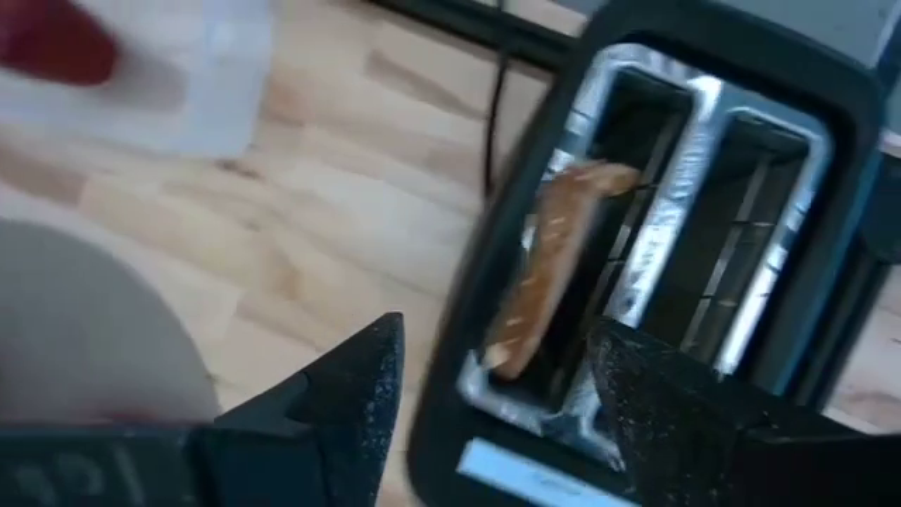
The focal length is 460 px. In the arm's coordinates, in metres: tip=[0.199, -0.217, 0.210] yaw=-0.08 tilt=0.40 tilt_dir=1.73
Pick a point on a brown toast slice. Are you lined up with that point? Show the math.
Brown toast slice: pixel (553, 271)
Going straight down, the gripper lands at: (501, 310)
Offset right in the image ≈ 0.021 m
Offset up in the image ≈ 0.016 m
Image right, in the arm's axes = (cos(yaw), sin(yaw)) = (cos(-0.08), sin(-0.08)) = (0.997, -0.080)
Image up, in the arm's axes = (-sin(yaw), cos(yaw)) = (0.080, 0.997)
Move = offset right × image right + offset up × image up = 0.021 × (0.997, -0.080) + 0.016 × (0.080, 0.997) = (0.022, 0.014) m
New position = tip + move = (0.199, -0.217) + (0.022, 0.014) = (0.221, -0.203) m
Length of the move = √(0.022² + 0.014²) = 0.026 m
Lined up (within 0.02 m)? 0.026 ≥ 0.02, so no
